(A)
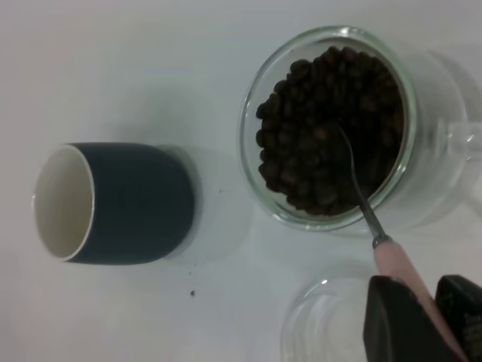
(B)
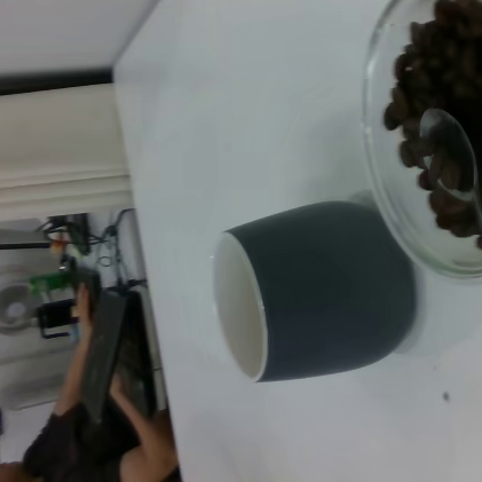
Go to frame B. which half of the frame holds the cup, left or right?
right
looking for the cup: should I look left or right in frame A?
left
